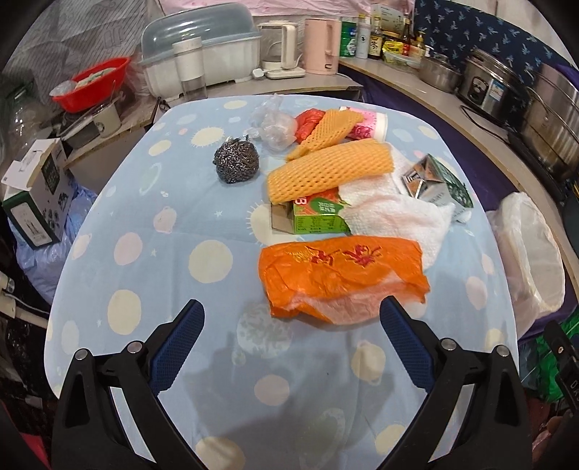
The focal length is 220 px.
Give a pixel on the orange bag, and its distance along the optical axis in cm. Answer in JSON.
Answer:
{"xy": [340, 275], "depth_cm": 16.1}

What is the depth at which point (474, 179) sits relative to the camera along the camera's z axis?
0.473m

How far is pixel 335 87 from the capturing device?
610mm

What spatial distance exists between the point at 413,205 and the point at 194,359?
10.07 inches

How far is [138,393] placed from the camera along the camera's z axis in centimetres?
4.1

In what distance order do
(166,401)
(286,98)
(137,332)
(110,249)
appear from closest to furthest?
(166,401), (137,332), (110,249), (286,98)

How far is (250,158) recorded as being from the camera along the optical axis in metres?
0.258

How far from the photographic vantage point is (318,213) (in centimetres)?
22.1

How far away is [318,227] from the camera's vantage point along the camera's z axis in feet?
0.763

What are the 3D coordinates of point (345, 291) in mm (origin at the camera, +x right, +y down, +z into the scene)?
(40, 42, 156)

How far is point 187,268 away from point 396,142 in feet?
1.285

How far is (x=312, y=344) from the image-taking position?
0.179 metres

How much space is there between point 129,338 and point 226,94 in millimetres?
651

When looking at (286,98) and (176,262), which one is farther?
(286,98)

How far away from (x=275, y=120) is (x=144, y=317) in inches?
11.66

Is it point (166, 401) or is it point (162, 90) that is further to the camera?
point (162, 90)

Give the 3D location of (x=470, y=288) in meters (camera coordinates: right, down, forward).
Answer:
(0.227, 0.067, 0.206)

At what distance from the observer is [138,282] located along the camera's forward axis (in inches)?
7.92
